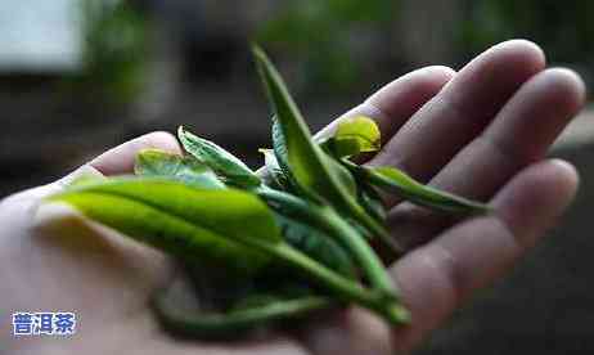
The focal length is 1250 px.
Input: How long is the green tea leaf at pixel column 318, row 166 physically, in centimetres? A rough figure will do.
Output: 8 centimetres
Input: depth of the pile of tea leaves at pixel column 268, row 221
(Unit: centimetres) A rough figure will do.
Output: 33 centimetres
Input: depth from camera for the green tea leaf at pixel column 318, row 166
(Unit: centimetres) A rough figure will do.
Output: 35 centimetres
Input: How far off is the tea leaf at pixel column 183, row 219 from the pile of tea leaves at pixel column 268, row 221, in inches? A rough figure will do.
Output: 1 inch
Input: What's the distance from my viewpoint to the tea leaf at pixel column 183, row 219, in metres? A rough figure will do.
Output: 0.33 metres
